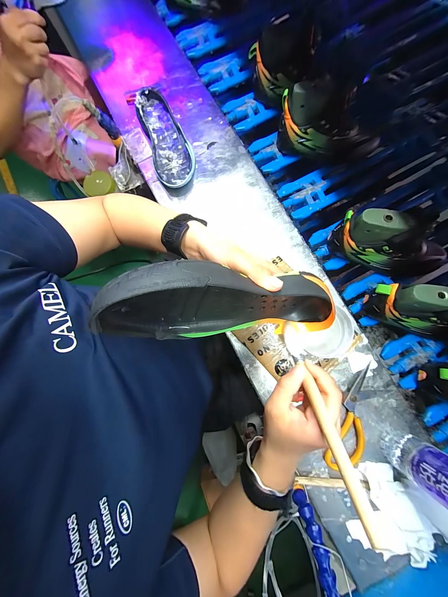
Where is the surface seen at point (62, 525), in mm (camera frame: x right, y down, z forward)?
(-108, 152, 138)

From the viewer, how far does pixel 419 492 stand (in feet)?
1.183

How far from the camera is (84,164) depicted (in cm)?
69.8

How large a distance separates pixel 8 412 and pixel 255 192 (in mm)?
505

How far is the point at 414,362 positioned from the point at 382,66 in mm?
760

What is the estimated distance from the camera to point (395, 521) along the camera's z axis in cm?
35.3

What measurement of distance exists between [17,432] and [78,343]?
6.5cm

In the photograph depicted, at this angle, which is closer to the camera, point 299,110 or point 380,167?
point 299,110

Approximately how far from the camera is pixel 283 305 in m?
0.265

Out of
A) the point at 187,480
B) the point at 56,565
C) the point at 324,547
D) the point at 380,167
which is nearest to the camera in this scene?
the point at 56,565

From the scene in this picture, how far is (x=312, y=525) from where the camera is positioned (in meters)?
0.315

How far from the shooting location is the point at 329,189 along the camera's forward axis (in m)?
0.512

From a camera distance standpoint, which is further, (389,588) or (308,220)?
(308,220)

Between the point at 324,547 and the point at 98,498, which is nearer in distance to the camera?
the point at 98,498

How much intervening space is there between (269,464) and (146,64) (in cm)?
89.4

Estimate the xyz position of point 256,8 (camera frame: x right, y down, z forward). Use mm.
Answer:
(95, -845, 605)

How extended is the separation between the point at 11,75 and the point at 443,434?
3.874 ft

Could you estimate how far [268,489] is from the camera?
0.224 m

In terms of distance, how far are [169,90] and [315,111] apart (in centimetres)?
37.2

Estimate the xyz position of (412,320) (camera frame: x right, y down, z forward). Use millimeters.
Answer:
(348, 42, 383)

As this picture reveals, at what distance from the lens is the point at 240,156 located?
0.485 m

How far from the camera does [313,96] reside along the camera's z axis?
0.407 m

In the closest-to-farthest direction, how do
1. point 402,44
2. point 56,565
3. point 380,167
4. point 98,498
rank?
point 56,565
point 98,498
point 380,167
point 402,44
